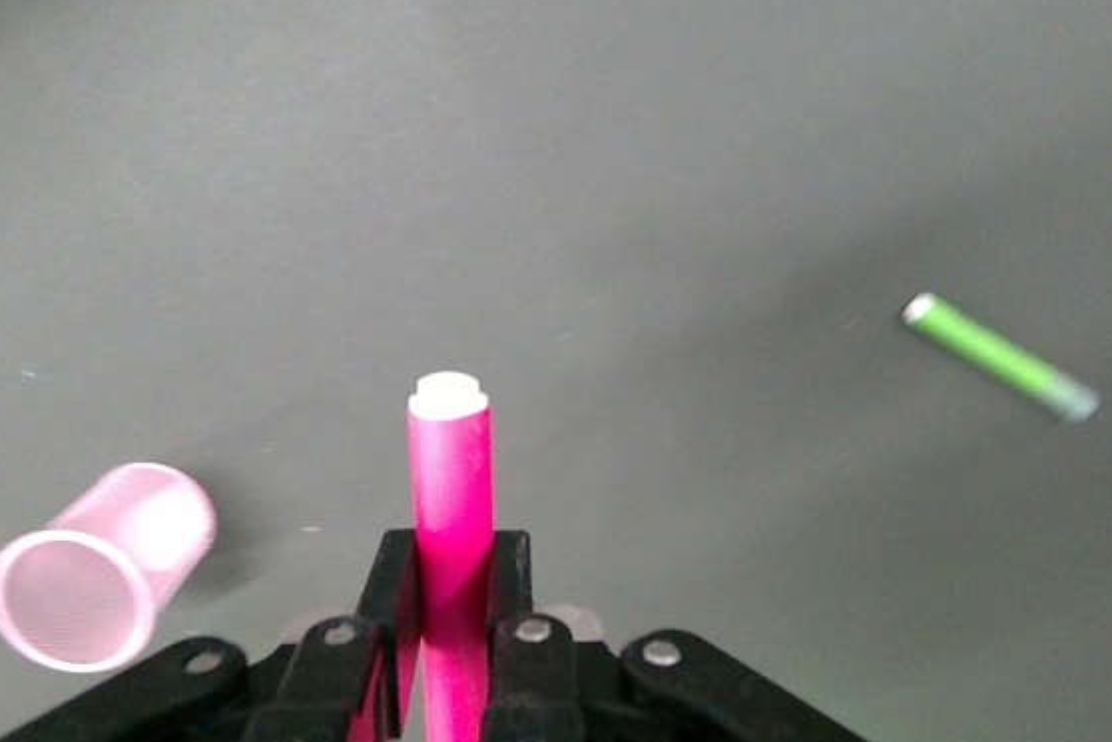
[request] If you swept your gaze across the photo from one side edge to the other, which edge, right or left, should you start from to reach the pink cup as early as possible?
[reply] left
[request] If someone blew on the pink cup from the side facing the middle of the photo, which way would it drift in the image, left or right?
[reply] left
